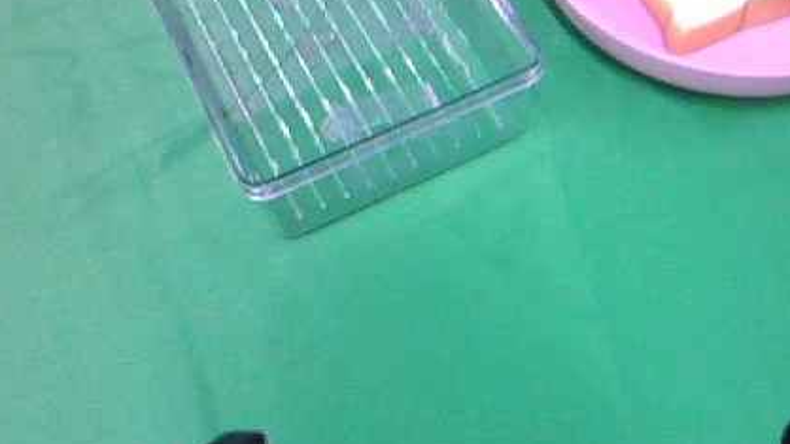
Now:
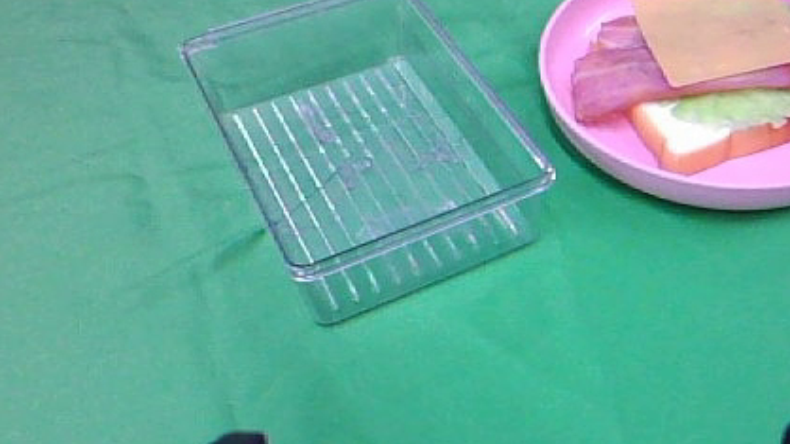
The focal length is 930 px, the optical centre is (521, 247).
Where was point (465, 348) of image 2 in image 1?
[447, 263]
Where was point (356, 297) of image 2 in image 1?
[324, 206]
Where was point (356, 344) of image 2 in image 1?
[326, 259]
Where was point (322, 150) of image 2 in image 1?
[278, 17]
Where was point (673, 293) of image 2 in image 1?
[675, 197]
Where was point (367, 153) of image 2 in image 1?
[330, 22]
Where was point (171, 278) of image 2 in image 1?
[116, 179]
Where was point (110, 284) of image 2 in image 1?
[49, 185]
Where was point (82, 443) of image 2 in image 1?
[33, 374]
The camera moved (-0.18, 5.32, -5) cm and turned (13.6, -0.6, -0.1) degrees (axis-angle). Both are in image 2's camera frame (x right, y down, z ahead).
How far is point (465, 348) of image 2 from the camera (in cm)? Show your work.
In image 1: (447, 263)
Lens distortion: small
Without the rotation = (447, 263) rotated by (-13.6, 0.6, 0.1) degrees = (454, 489)
Disparity in y = 489 - 348 = 141 px
Pixels from centre = 489 - 247 = 242 px
Depth = (focal length × move down - pixels from centre × move ahead) / disparity = (930 × 5.32 - 242 × (-5)) / 141 = (4947.6 - (-1210)) / 141 = 6157.6 / 141 = 43.7 cm
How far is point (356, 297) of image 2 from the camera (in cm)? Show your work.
In image 1: (324, 206)
Lens distortion: small
Without the rotation = (324, 206) rotated by (-13.6, 0.6, 0.1) degrees = (331, 429)
Disparity in y = 429 - 297 = 132 px
Pixels from centre = 429 - 247 = 182 px
Depth = (focal length × move down - pixels from centre × move ahead) / disparity = (930 × 5.32 - 182 × (-5)) / 132 = (4947.6 - (-910)) / 132 = 5857.6 / 132 = 44.4 cm
